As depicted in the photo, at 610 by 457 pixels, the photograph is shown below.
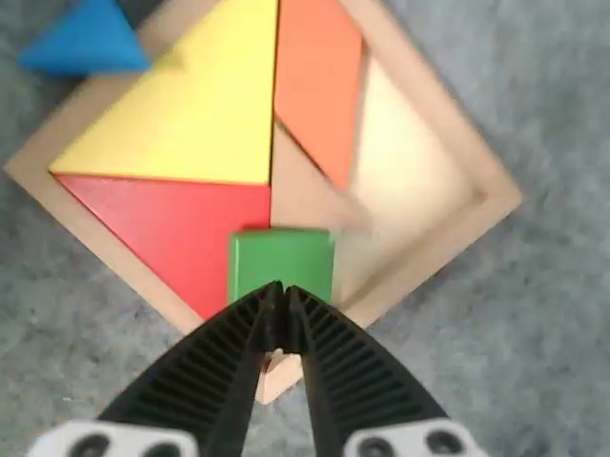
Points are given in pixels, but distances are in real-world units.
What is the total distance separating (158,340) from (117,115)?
0.267ft

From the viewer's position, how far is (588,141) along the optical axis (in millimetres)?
152

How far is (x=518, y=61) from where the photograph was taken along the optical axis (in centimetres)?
14.4

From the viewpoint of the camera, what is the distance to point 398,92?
142 millimetres

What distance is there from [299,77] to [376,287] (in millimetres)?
77

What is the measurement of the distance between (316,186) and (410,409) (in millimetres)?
83

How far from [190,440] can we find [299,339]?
4.4 cm

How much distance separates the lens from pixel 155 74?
13.0cm

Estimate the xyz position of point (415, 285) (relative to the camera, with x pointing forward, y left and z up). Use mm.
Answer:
(155, -36, -20)

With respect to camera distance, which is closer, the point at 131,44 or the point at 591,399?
the point at 131,44

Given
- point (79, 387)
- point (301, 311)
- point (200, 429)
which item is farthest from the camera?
point (79, 387)

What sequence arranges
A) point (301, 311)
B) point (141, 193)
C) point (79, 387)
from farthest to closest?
1. point (79, 387)
2. point (141, 193)
3. point (301, 311)

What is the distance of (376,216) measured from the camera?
151mm

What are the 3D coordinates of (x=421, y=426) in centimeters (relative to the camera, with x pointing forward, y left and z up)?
(7.6, -1.9, -3.5)

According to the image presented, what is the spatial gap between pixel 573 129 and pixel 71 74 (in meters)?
0.168

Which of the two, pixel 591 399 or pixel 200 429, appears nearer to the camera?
pixel 200 429

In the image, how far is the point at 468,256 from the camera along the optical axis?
0.523 feet

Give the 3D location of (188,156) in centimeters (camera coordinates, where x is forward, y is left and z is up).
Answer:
(13.6, 4.0, 2.3)

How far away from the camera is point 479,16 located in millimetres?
140

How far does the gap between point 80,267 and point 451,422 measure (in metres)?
0.132

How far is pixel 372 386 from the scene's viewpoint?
0.290 feet

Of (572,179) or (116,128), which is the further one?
(572,179)

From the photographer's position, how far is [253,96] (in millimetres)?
133
